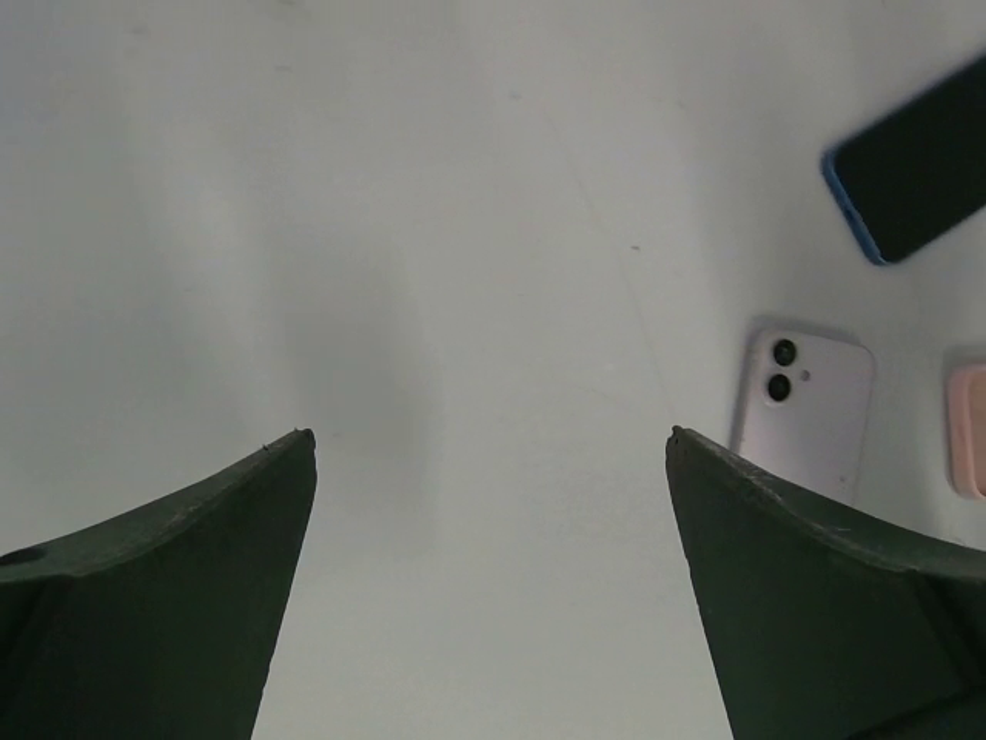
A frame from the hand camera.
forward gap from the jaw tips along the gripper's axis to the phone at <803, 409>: 9.4 centimetres
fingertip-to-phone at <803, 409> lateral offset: 16.1 centimetres to the right
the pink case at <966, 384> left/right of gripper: Right
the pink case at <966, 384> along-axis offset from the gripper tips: 11.5 centimetres
